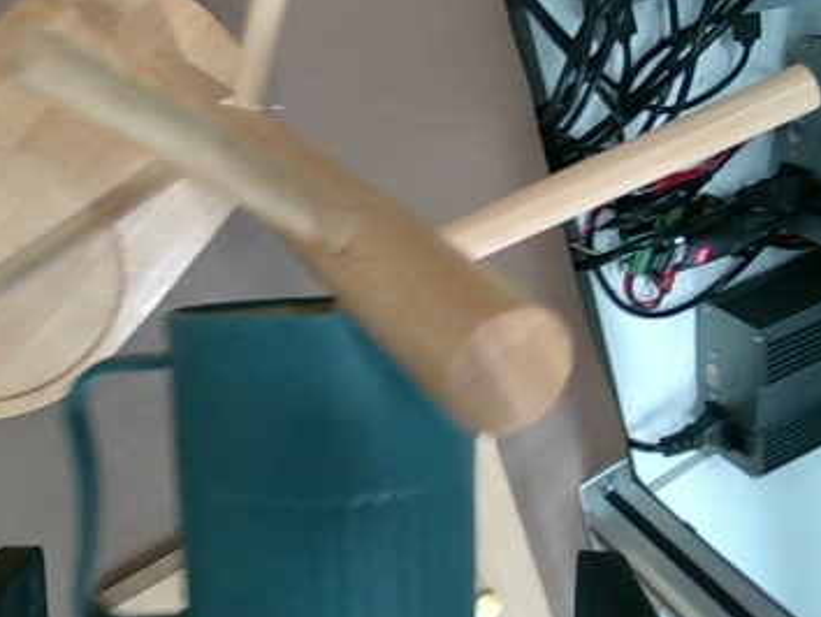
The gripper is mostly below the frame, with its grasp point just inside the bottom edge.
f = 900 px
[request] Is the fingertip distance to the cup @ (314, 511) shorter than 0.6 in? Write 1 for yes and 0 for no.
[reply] 0
